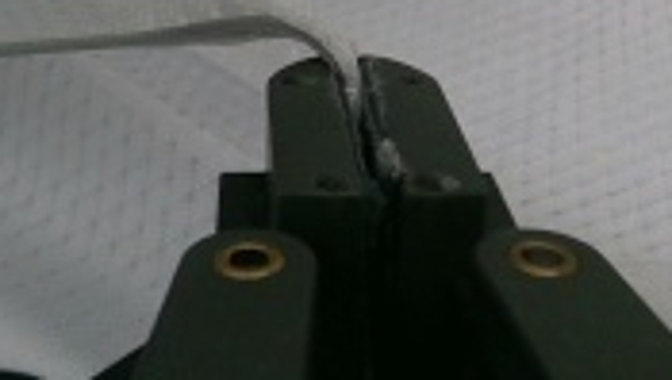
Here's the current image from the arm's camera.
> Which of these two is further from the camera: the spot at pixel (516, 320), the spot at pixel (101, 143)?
The spot at pixel (101, 143).
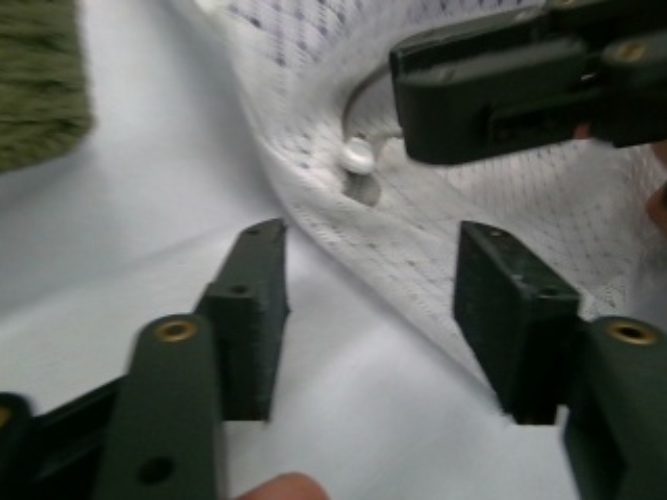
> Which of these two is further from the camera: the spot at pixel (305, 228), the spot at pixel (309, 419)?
The spot at pixel (305, 228).
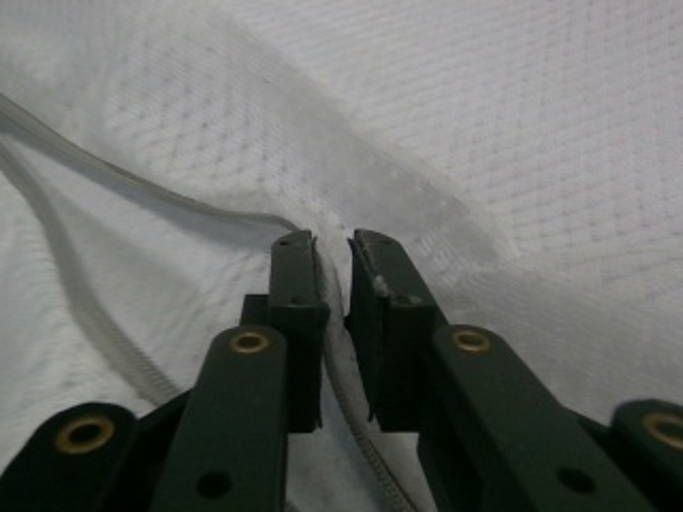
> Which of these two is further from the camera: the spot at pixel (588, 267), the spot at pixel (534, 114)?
The spot at pixel (534, 114).
